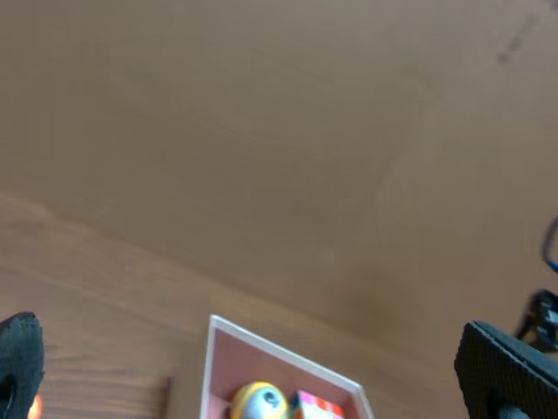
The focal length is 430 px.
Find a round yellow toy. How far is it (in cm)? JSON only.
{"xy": [260, 393], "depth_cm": 43.2}
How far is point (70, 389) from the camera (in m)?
0.384
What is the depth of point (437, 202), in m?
0.732
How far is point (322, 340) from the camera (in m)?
0.707
